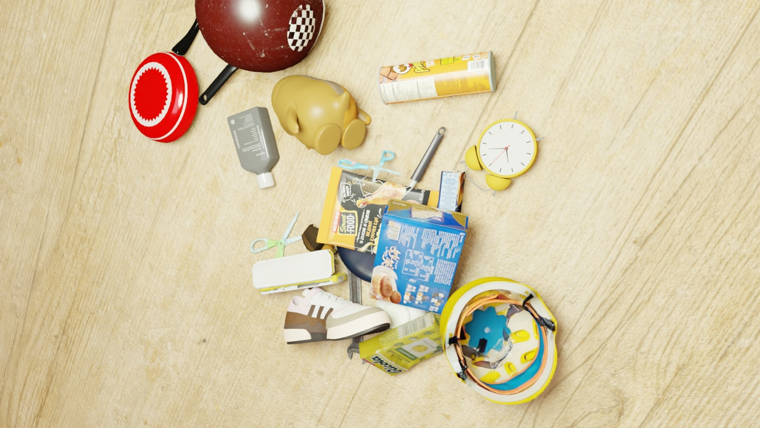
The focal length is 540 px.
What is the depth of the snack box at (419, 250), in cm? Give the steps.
Edge pixels: (430, 206), (407, 306)
Actual span across the view ≈ 19.6 cm
Apparent span = sqrt((430 - 407)^2 + (306 - 206)^2) = 103 px
Depth = focal length * actual span / apparent span = 540 * 19.6 / 103 = 102.8 cm
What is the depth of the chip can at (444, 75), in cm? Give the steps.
Edge pixels: (379, 87), (495, 70)
Actual span across the view ≈ 22.6 cm
Apparent span = sqrt((495 - 379)^2 + (87 - 70)^2) = 117 px
Depth = focal length * actual span / apparent span = 540 * 22.6 / 117 = 104.3 cm
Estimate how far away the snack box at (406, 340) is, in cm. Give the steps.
Edge pixels: (360, 356), (438, 322)
Actual span across the view ≈ 17.5 cm
Apparent span = sqrt((438 - 360)^2 + (356 - 322)^2) = 85 px
Depth = focal length * actual span / apparent span = 540 * 17.5 / 85 = 111.2 cm
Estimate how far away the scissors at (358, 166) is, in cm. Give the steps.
Edge pixels: (338, 166), (395, 154)
Actual span across the view ≈ 11.6 cm
Apparent span = sqrt((395 - 338)^2 + (166 - 154)^2) = 58 px
Depth = focal length * actual span / apparent span = 540 * 11.6 / 58 = 108.0 cm
